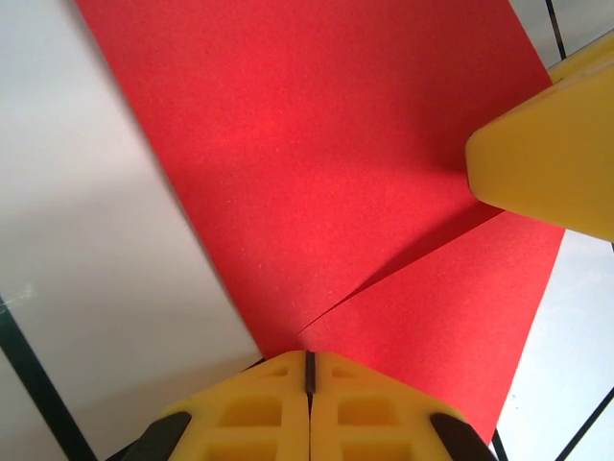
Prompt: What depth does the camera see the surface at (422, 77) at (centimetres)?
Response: 11.4

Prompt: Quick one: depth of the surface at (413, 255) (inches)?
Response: 4.4

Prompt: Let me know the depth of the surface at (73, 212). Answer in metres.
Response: 0.075

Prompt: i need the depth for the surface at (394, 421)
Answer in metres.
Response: 0.067

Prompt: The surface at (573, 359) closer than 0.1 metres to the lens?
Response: No

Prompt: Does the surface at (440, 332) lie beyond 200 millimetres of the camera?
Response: No

